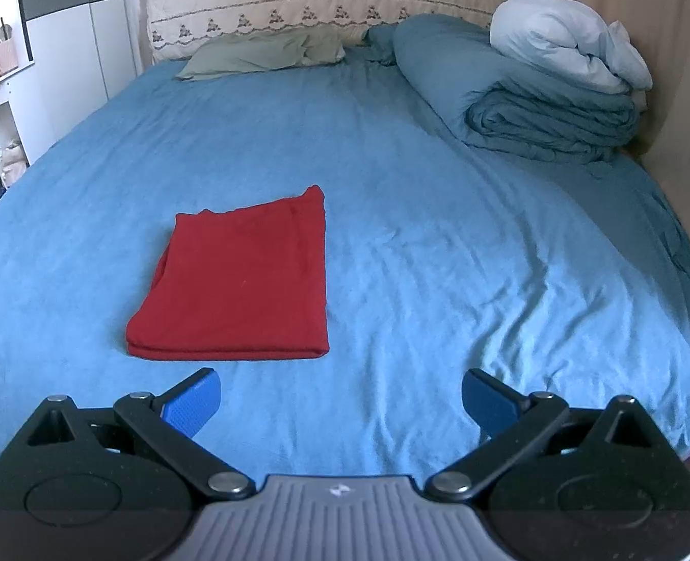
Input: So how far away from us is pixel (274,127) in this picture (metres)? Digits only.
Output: 0.867
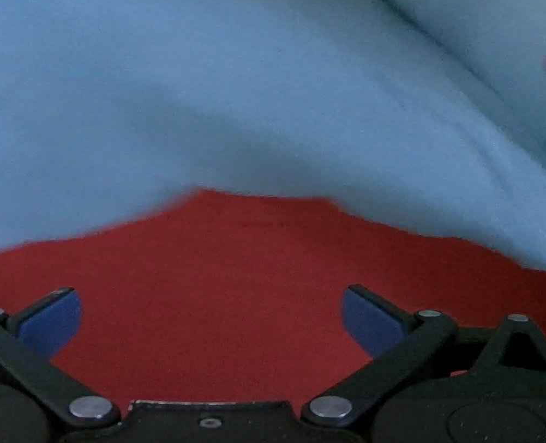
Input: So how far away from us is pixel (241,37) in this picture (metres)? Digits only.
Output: 0.592
